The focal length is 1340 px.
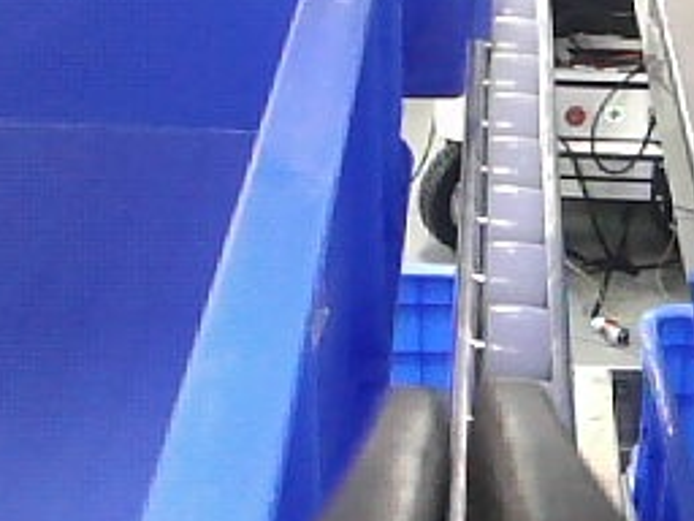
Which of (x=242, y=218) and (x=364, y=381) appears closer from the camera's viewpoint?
(x=242, y=218)

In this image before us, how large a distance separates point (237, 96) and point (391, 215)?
0.155m

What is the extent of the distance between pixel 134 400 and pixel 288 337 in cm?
23.1

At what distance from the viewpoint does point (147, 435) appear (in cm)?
39.9

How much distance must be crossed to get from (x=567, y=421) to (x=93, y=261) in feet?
0.553

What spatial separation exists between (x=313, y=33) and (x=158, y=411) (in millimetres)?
173

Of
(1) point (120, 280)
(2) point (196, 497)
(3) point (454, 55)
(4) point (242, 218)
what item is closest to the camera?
(2) point (196, 497)

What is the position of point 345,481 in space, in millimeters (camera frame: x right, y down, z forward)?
(0, 16, 97)

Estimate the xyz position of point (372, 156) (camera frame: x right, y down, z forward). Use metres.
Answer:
(0.006, -0.024, 0.309)

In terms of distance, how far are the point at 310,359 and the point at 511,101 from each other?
1.282 ft

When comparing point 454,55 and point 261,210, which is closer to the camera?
point 261,210

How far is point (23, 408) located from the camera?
16.15 inches

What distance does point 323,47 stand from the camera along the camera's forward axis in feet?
0.855

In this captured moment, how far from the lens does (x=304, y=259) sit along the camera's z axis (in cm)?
20.4

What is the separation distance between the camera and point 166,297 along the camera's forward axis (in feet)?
1.477

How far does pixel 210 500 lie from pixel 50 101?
38.6 cm

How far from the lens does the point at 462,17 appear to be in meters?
0.541

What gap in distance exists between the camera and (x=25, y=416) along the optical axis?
0.408 metres

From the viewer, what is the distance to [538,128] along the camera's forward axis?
55.4 centimetres

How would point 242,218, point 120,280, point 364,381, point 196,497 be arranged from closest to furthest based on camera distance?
point 196,497 < point 242,218 < point 364,381 < point 120,280

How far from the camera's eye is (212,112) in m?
0.523

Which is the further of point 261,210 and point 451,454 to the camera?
point 261,210

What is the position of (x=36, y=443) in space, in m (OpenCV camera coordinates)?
(-0.087, 0.051, 0.398)
